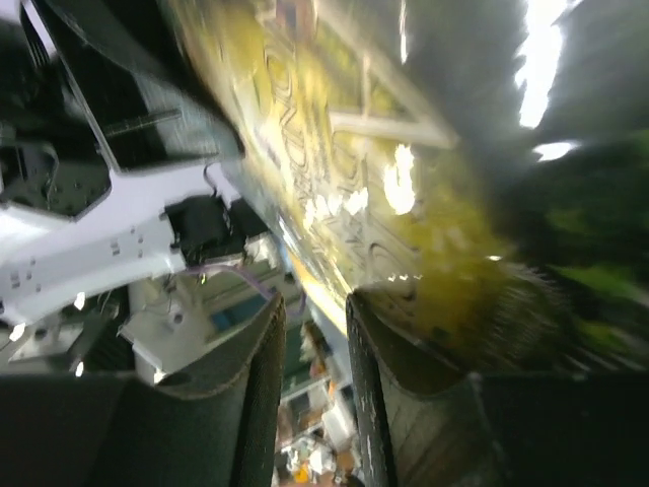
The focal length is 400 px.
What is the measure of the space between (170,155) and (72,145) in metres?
0.155

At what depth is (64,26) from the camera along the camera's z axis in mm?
168

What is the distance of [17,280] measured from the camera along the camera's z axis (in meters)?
0.426

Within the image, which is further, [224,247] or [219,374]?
[224,247]

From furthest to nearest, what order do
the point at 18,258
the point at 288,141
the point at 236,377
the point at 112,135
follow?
the point at 18,258 → the point at 112,135 → the point at 288,141 → the point at 236,377

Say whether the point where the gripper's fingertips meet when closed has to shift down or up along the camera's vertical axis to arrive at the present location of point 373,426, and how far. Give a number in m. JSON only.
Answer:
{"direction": "down", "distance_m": 0.021}

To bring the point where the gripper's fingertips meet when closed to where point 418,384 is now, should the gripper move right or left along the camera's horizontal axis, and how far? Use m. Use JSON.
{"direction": "right", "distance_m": 0.019}

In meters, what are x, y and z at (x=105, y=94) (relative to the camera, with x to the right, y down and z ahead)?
(-0.099, -0.069, 0.180)

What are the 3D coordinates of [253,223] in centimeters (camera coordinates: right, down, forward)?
(-9.0, -2.7, 51.6)

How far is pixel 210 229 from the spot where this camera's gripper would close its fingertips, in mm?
368

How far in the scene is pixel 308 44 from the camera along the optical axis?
0.087 meters

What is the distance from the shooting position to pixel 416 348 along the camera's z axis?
0.093 meters

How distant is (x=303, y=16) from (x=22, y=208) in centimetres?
31.5

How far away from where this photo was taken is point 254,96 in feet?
0.435

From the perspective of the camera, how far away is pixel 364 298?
146 millimetres

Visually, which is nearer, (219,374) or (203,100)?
(219,374)

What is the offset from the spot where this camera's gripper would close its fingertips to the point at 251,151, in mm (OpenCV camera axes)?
(-28, -60, 20)

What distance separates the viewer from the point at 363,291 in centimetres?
14.3

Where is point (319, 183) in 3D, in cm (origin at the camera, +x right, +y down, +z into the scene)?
(-0.1, -1.9, 12.5)

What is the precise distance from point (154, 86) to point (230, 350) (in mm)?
127

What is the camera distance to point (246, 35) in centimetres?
11.1

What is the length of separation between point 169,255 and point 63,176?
19.1cm

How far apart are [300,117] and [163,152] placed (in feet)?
0.335

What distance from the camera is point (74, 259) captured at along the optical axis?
44.6 cm

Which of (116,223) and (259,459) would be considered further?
(116,223)

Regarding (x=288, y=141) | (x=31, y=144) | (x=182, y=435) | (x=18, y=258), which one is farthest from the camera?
(x=18, y=258)

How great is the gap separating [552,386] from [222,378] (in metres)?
0.056
